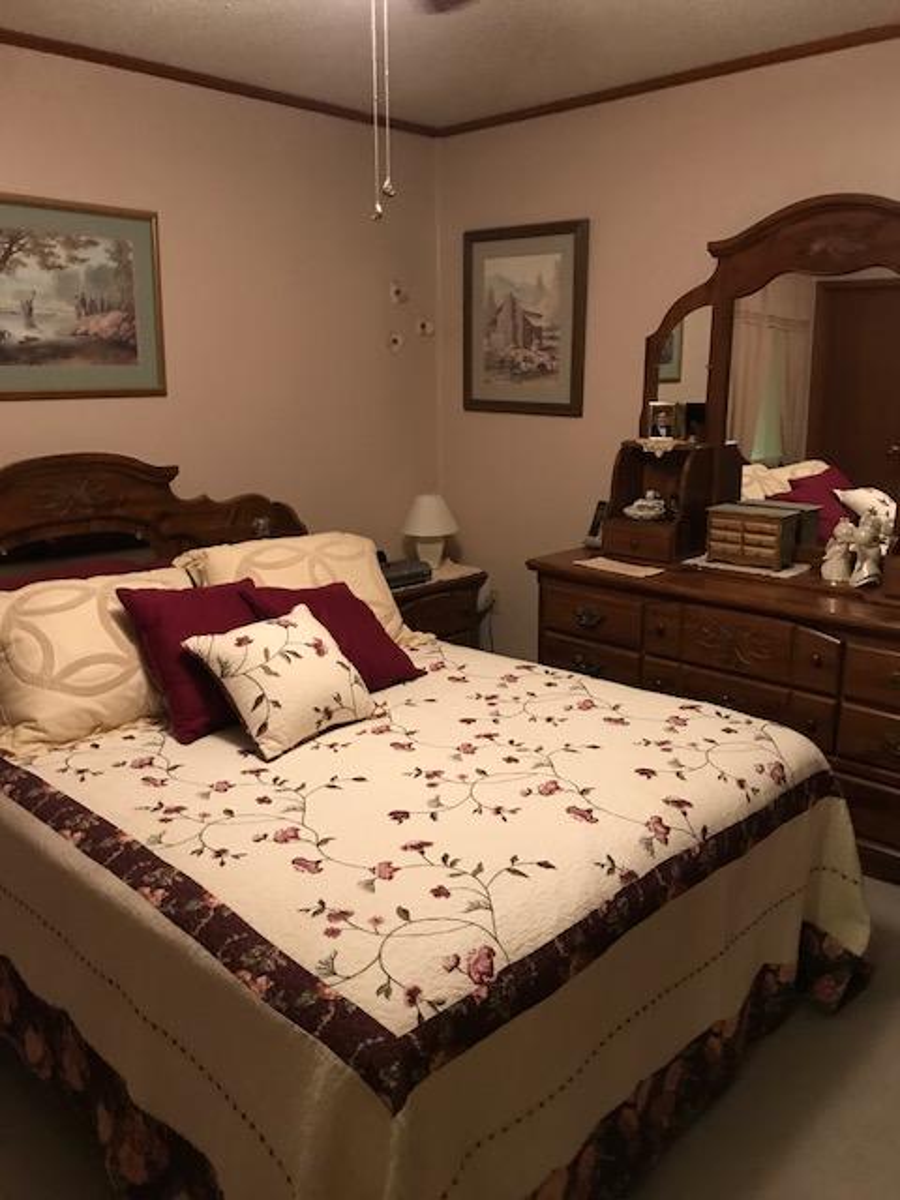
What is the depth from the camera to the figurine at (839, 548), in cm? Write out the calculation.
Edges: (846, 519), (832, 585)
Actual size parallel to the image plane ≈ 21.8 cm
Apparent size = √((846 - 832)² + (585 - 519)²) = 67 px
Focal length ≈ 970 px
Depth = focal length × actual size / apparent size = 970 × 21.8 / 67 = 315.6 cm
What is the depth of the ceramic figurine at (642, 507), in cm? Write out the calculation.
Edges: (623, 509), (666, 509)
Actual size parallel to the image plane ≈ 15.7 cm
Apparent size = 666 - 623 = 43 px
Depth = focal length × actual size / apparent size = 970 × 15.7 / 43 = 354.2 cm
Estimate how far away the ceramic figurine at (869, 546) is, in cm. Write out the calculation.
Edges: (866, 512), (866, 586)
Actual size parallel to the image plane ≈ 23.4 cm
Apparent size = 586 - 512 = 74 px
Depth = focal length × actual size / apparent size = 970 × 23.4 / 74 = 306.7 cm
